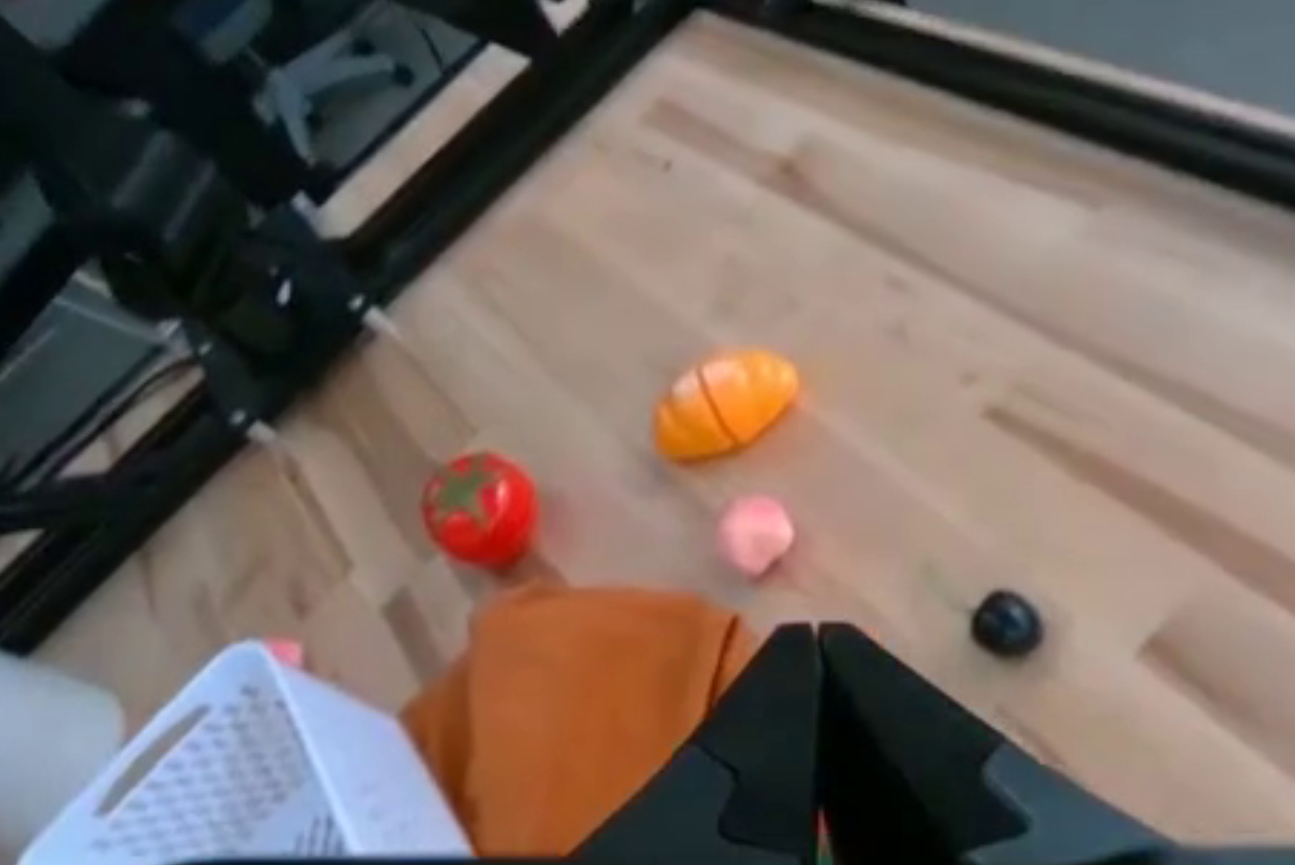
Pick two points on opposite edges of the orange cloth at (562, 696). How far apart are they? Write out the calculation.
Actual size ~ 12.8 cm
Edges: (453, 806), (666, 593)
Size in pixels = sqrt((666 - 453)**2 + (806 - 593)**2) = 301 px
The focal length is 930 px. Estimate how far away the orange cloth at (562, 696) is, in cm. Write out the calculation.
Distance = focal length * actual size / size in pixels = 930 * 12.8 / 301 = 39.5 cm
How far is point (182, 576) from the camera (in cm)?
58.4
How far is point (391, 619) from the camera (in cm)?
48.3
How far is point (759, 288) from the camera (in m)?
0.49
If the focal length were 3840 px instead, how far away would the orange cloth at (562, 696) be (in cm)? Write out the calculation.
Distance = focal length * actual size / size in pixels = 3840 * 12.8 / 301 = 163.3 cm
